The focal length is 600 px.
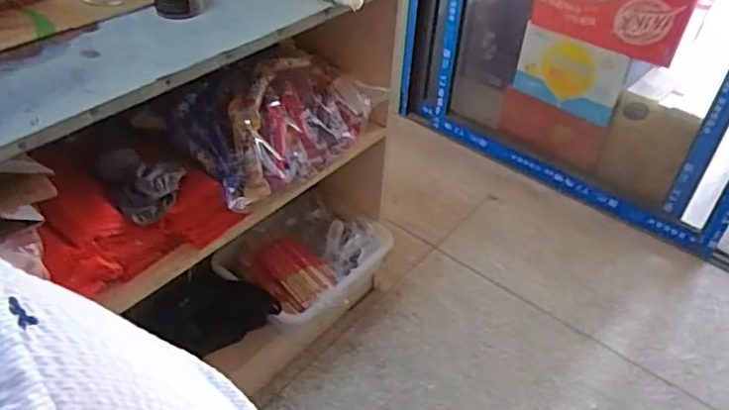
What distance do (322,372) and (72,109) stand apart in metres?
0.863

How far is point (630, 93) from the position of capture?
1.642 meters

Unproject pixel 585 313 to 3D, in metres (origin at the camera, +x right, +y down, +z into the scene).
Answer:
(0.533, 0.261, 1.456)

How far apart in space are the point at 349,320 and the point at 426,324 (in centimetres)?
18.2

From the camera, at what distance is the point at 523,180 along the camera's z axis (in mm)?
1805

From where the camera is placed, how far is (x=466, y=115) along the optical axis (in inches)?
77.94

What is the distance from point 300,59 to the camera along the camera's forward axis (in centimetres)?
107.1

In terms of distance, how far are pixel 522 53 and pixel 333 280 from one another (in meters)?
0.981

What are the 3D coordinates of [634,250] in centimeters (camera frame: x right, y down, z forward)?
(70.9, 11.8, 158.8)

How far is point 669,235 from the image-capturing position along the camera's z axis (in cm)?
164.3

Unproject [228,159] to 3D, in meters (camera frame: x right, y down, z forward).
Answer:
(-0.210, -0.069, 0.931)

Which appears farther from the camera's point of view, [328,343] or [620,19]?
[620,19]

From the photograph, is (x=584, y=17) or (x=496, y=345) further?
(x=584, y=17)

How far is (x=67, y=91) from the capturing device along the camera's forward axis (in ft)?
2.125

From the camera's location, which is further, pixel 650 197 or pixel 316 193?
pixel 650 197

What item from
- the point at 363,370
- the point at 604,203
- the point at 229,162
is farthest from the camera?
the point at 604,203

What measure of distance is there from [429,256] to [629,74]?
733mm

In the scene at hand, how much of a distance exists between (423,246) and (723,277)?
2.559ft

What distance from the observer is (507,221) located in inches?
66.71

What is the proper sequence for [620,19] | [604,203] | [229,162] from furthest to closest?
[604,203] → [620,19] → [229,162]

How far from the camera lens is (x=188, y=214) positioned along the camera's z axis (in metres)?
0.896

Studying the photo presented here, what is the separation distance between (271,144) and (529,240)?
0.921 m

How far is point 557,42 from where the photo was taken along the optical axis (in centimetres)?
169.3
